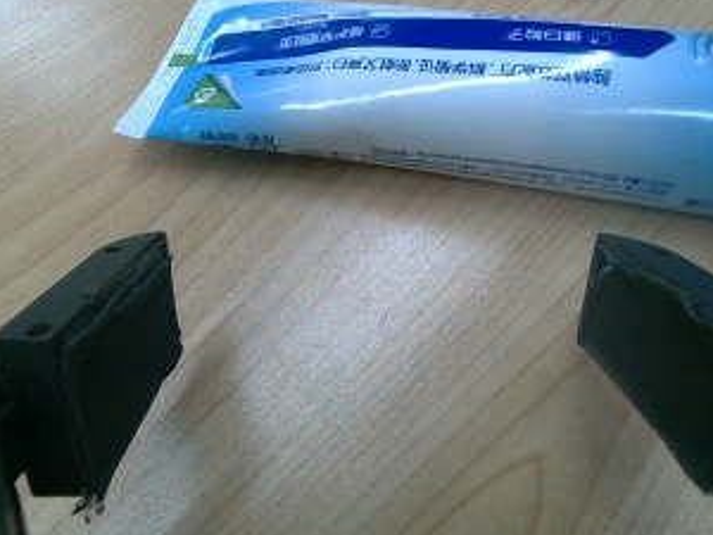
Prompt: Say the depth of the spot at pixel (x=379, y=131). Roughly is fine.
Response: Estimated at 12 cm.

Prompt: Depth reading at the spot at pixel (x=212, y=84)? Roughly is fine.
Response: 13 cm, roughly.

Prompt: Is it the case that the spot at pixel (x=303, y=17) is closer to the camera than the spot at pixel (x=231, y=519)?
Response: nope

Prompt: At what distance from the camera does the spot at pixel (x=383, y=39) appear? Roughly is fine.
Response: 12 cm or so.

